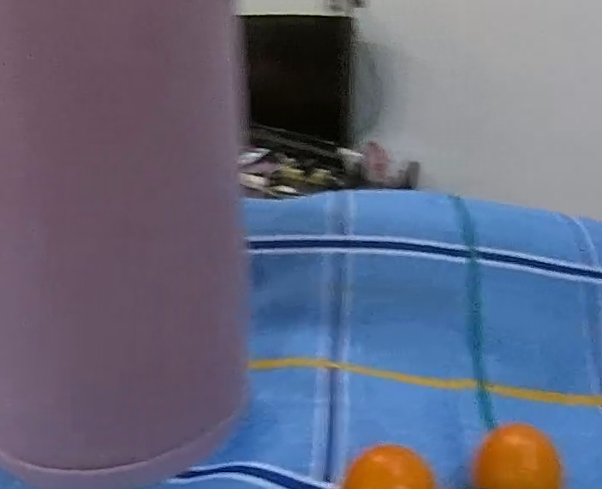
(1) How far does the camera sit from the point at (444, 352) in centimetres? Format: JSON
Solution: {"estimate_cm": 26.1}
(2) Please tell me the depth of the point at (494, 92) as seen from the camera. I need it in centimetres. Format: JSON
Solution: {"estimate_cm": 141.8}
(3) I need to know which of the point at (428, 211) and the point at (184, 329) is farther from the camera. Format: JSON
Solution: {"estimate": "point at (428, 211)"}
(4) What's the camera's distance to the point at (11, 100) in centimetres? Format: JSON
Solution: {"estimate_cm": 12.3}
